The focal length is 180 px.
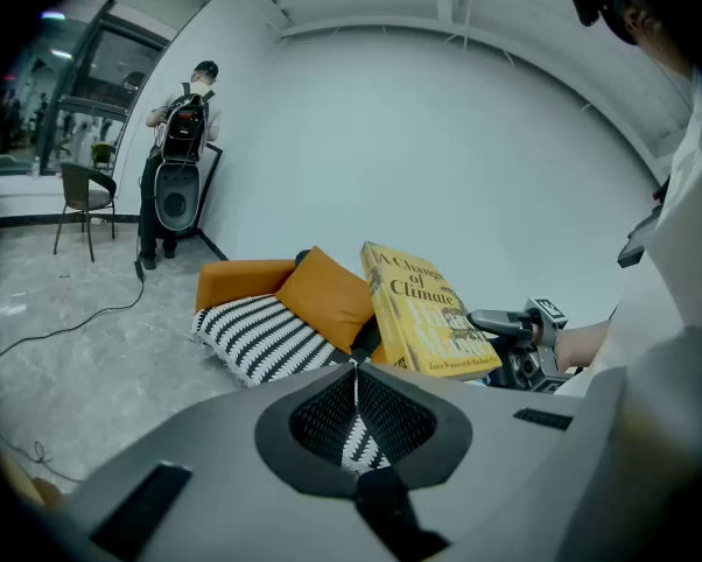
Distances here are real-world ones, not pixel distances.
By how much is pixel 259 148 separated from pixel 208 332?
3.665 ft

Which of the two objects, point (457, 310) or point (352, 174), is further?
point (352, 174)

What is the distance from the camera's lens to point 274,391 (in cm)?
7.1

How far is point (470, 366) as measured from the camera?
161 millimetres

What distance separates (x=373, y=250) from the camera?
0.873 ft

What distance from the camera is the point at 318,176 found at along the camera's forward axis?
0.840 meters

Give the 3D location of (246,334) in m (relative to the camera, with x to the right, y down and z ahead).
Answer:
(-0.367, 0.188, 0.556)

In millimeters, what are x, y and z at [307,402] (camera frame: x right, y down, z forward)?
(-19, 52, 65)

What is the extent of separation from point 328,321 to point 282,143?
1.047 metres

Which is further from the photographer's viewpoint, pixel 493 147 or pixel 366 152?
pixel 366 152

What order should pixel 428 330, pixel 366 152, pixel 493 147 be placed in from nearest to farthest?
pixel 428 330 → pixel 493 147 → pixel 366 152

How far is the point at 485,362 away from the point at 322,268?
2.346 ft

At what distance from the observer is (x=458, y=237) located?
64.2cm

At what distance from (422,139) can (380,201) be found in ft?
1.121

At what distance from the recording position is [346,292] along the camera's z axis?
765mm

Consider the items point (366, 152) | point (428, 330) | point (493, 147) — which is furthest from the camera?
point (366, 152)

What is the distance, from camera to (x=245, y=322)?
1.929 feet

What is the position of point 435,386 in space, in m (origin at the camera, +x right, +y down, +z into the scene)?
(0.041, 0.052, 0.074)

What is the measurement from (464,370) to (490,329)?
9.8cm

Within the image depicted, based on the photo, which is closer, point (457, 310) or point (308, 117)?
point (457, 310)

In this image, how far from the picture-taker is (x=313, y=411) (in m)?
0.067

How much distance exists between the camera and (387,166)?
719 millimetres

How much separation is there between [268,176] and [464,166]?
41.14 inches
